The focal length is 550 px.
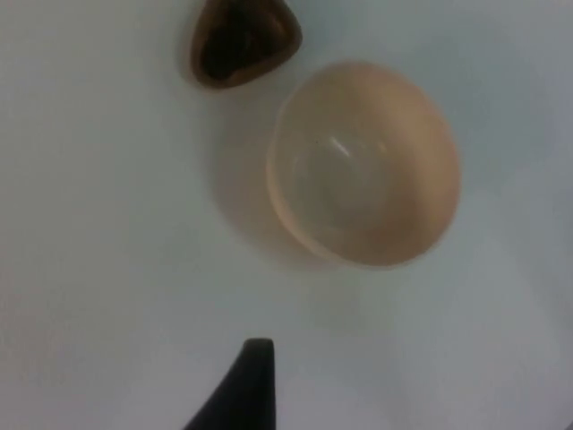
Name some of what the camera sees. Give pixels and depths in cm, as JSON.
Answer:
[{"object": "bowl", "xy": [364, 163], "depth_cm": 43.6}, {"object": "cup", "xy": [243, 41], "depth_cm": 40.1}]

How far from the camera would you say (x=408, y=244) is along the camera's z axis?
38.5cm

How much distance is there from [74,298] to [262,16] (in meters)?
0.240

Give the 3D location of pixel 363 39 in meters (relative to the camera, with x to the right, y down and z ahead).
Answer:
(0.062, -0.157, 0.468)

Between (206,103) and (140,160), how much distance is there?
0.218 feet

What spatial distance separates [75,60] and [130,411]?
0.234m

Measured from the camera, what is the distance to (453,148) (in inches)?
15.51

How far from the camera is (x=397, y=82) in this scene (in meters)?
0.391

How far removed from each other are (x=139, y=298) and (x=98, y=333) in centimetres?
3.3

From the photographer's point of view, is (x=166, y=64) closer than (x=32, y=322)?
No

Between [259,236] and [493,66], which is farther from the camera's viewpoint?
[493,66]

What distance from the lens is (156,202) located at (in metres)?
0.377

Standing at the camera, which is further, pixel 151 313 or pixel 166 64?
pixel 166 64

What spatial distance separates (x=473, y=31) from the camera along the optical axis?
517 millimetres

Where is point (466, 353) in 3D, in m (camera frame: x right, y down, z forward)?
(0.143, 0.104, 0.447)

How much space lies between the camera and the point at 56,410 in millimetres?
331

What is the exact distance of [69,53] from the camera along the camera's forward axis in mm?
375

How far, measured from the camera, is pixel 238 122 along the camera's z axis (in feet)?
1.348
